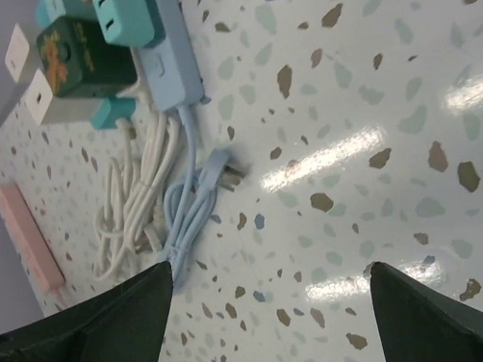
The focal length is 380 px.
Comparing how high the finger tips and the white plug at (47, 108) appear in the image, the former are lower.
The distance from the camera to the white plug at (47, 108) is 36.2 cm.
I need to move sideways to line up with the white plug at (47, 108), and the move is 21.8 cm to the left.
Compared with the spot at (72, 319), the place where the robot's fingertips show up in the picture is higher.
